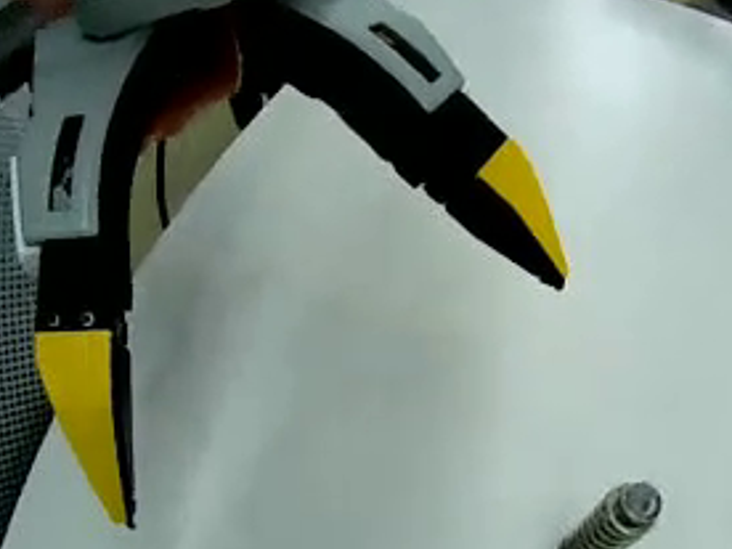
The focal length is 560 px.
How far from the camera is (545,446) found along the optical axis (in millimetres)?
198

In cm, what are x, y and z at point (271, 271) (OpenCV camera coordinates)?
(-4.4, -0.2, 26.1)

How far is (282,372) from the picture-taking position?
225 mm

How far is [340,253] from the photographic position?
26.7 cm

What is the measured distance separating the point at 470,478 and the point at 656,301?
0.131m

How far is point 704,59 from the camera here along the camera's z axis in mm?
441

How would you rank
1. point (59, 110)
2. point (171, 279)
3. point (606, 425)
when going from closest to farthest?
point (59, 110) → point (606, 425) → point (171, 279)

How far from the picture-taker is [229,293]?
25.4 cm

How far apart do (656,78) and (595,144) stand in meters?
0.142

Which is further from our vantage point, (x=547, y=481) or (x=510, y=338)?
(x=510, y=338)

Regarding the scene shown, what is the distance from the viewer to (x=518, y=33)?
0.440 meters

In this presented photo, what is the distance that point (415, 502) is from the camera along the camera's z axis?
186 mm

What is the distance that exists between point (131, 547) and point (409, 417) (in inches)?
4.69

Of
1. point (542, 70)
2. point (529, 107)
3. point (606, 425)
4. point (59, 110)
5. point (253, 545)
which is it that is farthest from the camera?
point (542, 70)

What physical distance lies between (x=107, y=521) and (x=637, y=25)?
22.90 inches

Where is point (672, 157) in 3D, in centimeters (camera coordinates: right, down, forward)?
(19.4, -8.3, 32.3)

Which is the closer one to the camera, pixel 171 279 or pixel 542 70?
pixel 171 279

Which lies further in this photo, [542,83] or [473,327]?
[542,83]

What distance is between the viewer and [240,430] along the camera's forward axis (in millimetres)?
208

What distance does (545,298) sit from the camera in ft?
0.805

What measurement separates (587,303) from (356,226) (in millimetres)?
117

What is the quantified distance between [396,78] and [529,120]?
208mm

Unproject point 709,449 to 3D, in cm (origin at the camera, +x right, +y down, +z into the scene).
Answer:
(13.9, 7.0, 19.1)
